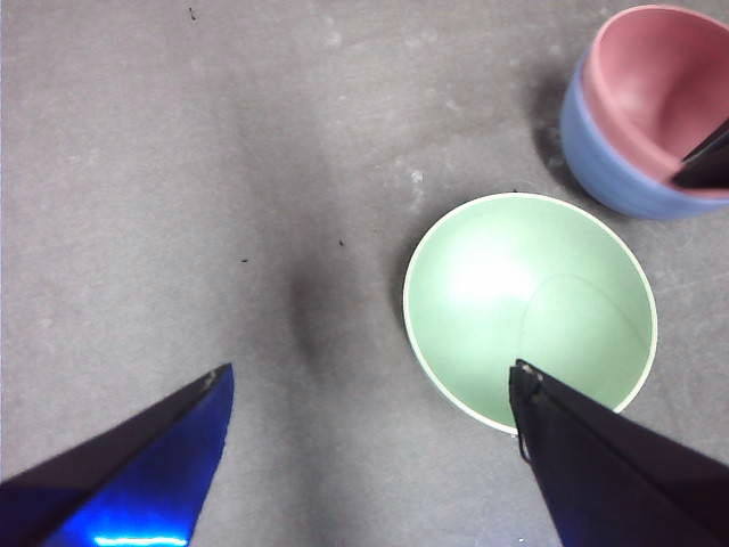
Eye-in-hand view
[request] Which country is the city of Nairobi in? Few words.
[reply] Kenya
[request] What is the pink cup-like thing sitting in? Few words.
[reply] a blue bowl or cup
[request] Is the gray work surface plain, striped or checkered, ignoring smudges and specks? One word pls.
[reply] Plain
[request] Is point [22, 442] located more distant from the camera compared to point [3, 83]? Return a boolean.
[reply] false
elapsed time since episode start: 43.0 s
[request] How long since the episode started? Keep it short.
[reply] 43.0 s
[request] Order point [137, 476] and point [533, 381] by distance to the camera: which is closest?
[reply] point [137, 476]
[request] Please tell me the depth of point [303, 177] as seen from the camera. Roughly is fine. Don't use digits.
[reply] four hundred twenty-four millimetres
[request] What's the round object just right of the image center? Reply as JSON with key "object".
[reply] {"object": "light green bowl"}
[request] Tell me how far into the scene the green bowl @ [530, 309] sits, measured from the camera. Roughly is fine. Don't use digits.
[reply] three hundred seventy millimetres
